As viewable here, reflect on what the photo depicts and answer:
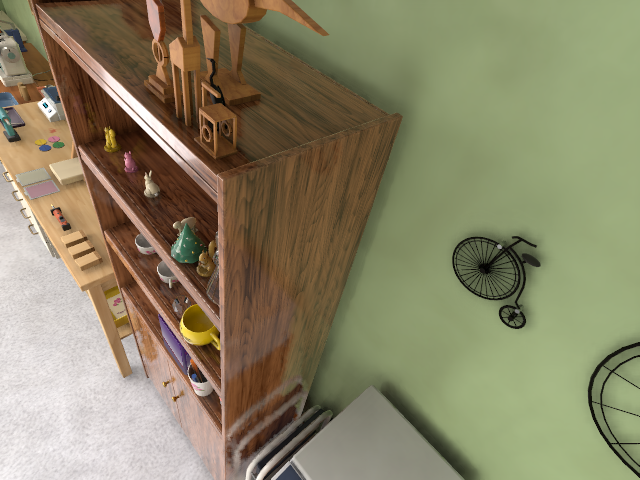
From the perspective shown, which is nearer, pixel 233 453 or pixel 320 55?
pixel 320 55

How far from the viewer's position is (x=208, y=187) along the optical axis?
0.595 metres

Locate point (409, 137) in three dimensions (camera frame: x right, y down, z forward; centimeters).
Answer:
(20.2, -23.2, 89.2)

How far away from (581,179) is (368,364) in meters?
0.948

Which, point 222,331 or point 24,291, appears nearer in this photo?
point 222,331

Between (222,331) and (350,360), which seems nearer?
(222,331)

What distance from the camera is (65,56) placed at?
989 mm

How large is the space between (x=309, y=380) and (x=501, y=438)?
0.713 meters

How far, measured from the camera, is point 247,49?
0.905m

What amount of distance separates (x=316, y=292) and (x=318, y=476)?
0.507 metres

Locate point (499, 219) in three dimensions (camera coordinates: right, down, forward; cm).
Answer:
(36.9, -4.2, 81.1)

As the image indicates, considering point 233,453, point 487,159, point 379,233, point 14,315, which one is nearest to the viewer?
point 487,159

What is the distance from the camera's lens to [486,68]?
0.712 meters

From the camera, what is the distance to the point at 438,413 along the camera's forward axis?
1.217 metres

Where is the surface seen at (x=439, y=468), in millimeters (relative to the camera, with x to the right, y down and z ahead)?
(344, 658, 1137)

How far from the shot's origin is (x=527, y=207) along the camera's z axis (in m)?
0.759

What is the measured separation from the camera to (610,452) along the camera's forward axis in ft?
2.748

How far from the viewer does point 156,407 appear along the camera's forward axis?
2.085 m

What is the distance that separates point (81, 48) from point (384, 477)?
1.263 metres

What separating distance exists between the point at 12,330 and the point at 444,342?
240.4 centimetres

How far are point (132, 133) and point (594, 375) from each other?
4.421ft

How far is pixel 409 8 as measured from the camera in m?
0.772

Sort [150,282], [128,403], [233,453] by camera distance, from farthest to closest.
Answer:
[128,403], [233,453], [150,282]
